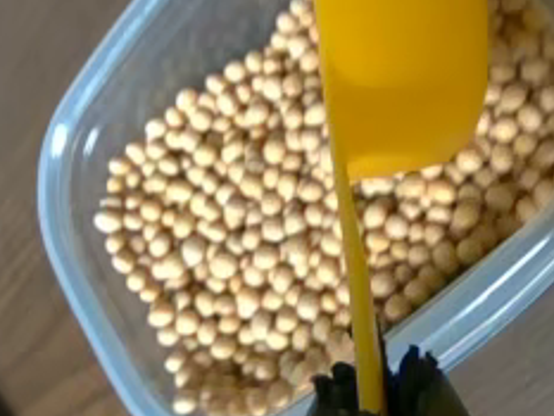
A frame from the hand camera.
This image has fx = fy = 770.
**What depth does the camera see point x=307, y=58 at? [inches]**
~8.6 in

**What depth does the camera see point x=217, y=412 at? [inches]**
~8.2 in

**What depth does the camera see point x=253, y=412 at? [inches]**
~7.9 in

**What depth does the camera see point x=445, y=257 at? [inches]**
~7.2 in

**What depth does the camera see point x=131, y=86 at? [inches]**
~8.8 in

